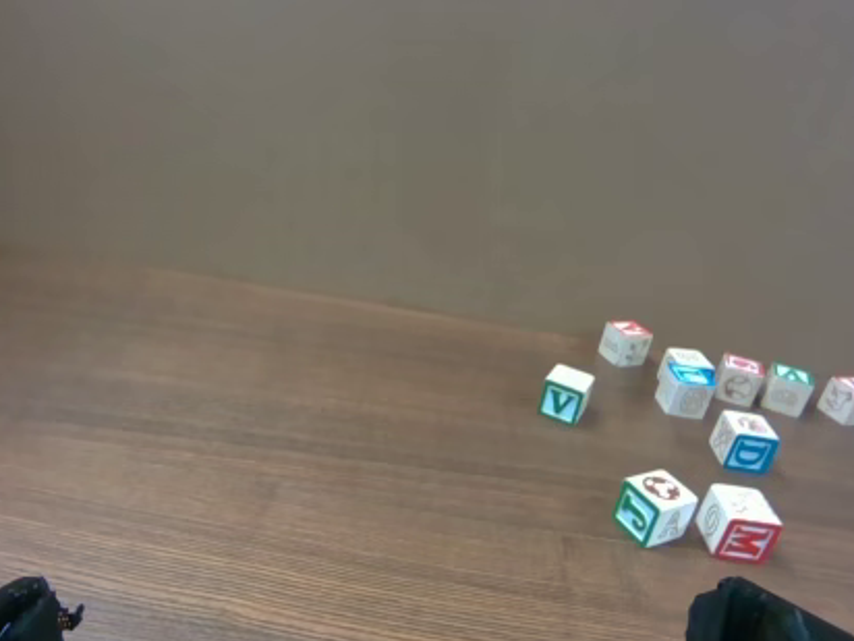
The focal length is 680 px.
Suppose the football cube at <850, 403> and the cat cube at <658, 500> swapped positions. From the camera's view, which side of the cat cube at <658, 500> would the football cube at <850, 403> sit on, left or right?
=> Left.
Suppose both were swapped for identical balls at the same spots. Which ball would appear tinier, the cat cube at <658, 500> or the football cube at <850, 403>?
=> The football cube.
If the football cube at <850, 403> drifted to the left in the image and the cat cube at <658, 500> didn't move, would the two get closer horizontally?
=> Yes.
